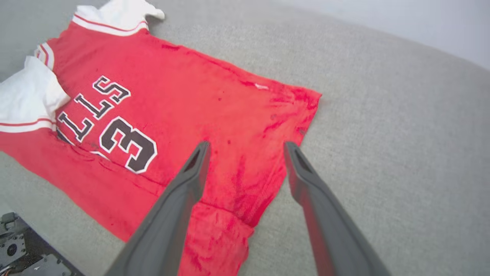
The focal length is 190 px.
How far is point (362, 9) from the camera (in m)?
0.34
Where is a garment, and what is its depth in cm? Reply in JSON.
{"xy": [162, 98], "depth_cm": 24.8}
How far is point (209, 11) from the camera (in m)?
0.33
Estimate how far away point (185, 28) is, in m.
0.31
